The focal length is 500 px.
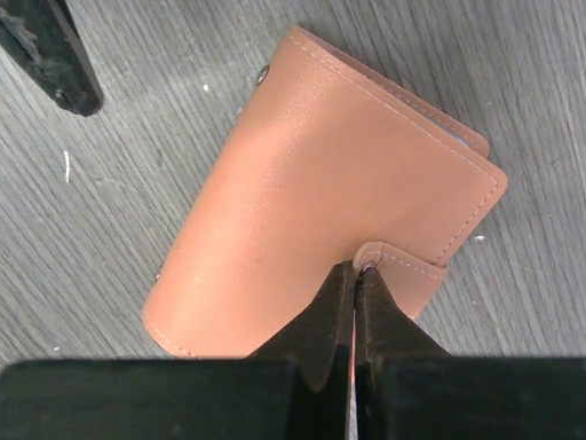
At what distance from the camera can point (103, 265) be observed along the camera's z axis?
0.584 ft

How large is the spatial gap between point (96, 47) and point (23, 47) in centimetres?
7.9

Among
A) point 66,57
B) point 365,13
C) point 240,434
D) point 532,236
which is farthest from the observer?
point 532,236

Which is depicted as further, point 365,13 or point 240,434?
point 365,13

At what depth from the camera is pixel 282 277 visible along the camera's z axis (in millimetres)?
153

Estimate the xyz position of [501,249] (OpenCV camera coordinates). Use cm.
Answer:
(7.5, 1.1, 17.0)

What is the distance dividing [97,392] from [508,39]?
14.8 centimetres

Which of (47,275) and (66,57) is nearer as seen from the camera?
(66,57)

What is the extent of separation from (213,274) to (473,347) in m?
0.105

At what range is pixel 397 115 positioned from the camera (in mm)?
133

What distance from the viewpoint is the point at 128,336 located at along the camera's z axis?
0.621ft

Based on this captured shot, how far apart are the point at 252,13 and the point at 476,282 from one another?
118 mm

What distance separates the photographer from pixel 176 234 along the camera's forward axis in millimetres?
172

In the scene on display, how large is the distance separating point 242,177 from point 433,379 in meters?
0.118

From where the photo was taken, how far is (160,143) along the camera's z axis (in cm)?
16.0

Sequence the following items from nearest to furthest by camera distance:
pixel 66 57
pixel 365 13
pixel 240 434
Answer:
pixel 240 434 < pixel 66 57 < pixel 365 13

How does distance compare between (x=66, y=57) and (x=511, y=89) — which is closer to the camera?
(x=66, y=57)

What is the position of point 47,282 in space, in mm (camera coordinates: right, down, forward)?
(-83, 21, 182)

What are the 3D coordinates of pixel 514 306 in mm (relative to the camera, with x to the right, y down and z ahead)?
(84, 33, 179)

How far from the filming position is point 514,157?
0.156m

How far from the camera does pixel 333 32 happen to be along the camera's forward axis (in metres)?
0.144

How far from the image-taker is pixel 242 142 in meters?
0.145

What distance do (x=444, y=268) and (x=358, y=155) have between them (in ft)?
0.148
